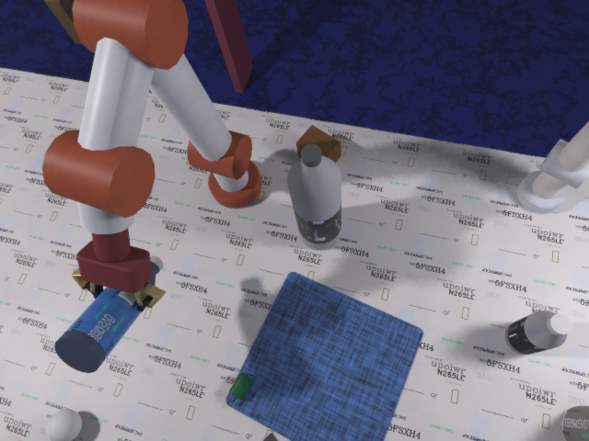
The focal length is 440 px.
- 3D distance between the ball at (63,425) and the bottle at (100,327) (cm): 31.1
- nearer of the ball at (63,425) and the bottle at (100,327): bottle
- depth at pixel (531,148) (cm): 182.0
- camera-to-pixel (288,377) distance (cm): 80.9
